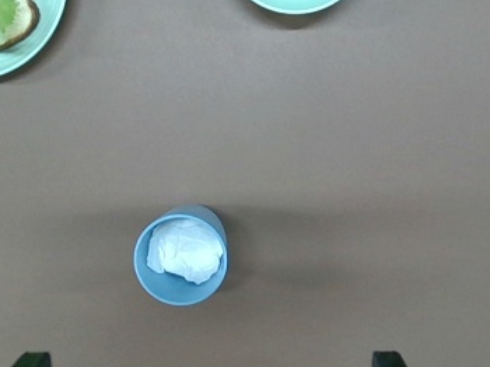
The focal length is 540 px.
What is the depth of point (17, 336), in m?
0.572
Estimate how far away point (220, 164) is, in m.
0.550
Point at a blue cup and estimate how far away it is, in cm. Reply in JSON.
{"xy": [170, 289], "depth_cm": 48.6}
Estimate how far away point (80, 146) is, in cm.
54.8
